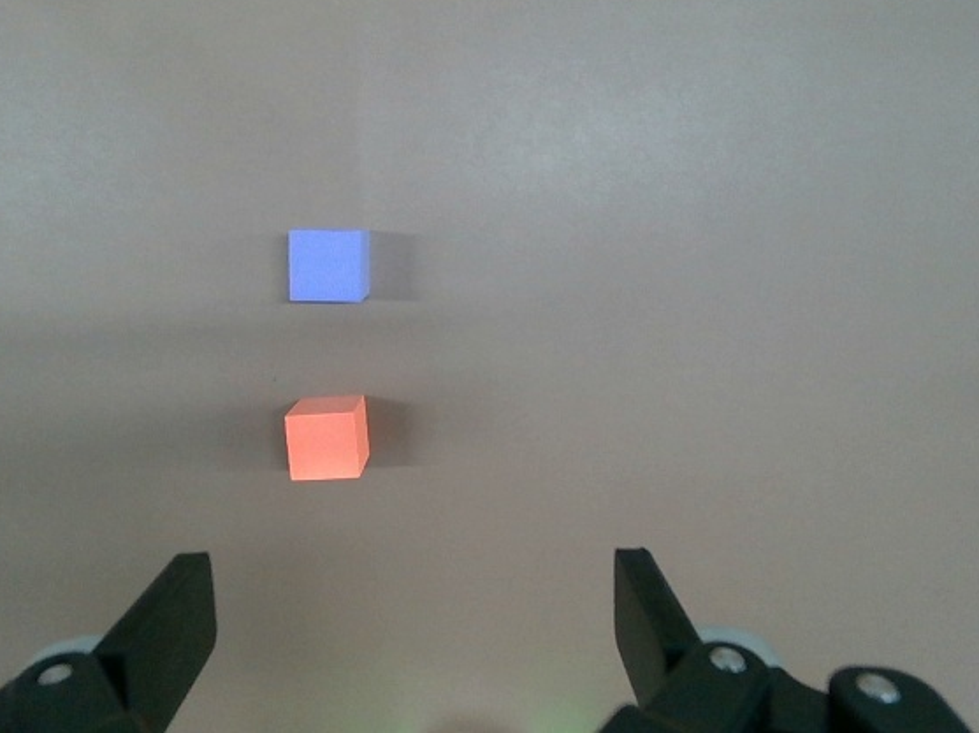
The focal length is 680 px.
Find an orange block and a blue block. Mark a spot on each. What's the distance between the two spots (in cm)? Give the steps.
Orange block: at (324, 426), depth ≈ 60.2 cm
Blue block: at (327, 259), depth ≈ 56.9 cm
Difference across the image ≈ 14.5 cm
Depth difference = 60.2 − 56.9 = 3.3 cm
Straight-line distance = √(difference across the image² + depth difference²) = √(14.5² + 3.3²) = 14.9 cm
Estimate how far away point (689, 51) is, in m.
0.595
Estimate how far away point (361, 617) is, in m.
0.689
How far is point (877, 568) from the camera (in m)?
0.667
